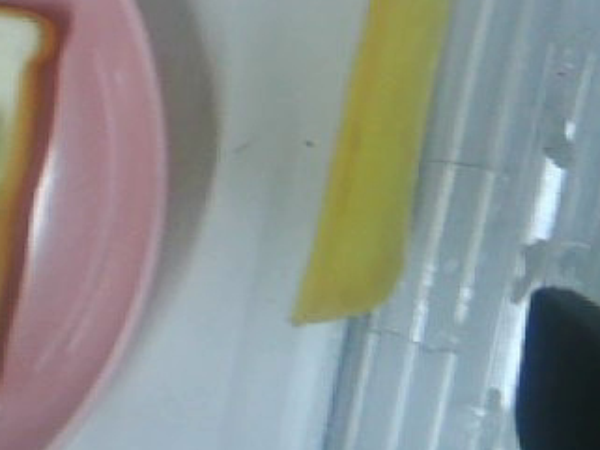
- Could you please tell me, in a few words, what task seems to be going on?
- Possibly handling food on a table
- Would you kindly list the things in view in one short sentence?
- In view are a pink plate with what looks like bread on it, a long yellow object, a clear ridged plastic-like item and a dark shape at the right edge, all over a white surface.
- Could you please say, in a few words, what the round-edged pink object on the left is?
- A pink plate or shallow dish
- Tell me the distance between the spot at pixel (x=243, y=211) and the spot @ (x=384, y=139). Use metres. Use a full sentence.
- Measured point to point, the spot at pixel (x=243, y=211) and the spot @ (x=384, y=139) are 0.080 m apart.
